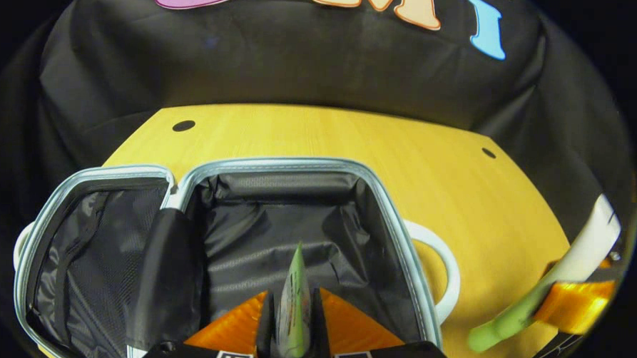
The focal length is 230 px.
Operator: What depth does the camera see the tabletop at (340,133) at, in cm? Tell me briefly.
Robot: Somewhere near 48.2 cm.
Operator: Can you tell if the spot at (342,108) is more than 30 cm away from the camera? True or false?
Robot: true
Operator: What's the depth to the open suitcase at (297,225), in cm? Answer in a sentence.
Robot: It's about 27.0 cm away.
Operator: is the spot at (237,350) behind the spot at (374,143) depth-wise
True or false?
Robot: false
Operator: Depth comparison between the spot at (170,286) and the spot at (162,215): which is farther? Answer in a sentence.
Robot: That's the spot at (162,215).
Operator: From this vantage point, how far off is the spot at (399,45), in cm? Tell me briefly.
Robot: About 44.9 cm.
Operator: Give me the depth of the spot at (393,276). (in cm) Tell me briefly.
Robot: About 19.2 cm.
